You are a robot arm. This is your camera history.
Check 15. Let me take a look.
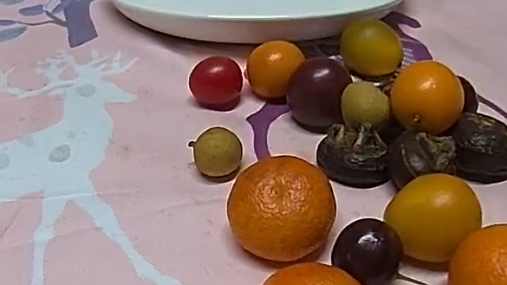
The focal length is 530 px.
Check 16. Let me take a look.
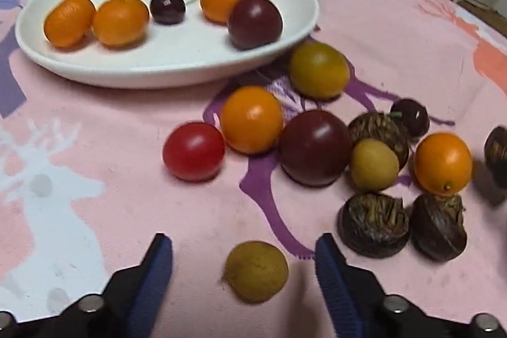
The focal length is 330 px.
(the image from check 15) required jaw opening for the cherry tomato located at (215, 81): 3 centimetres
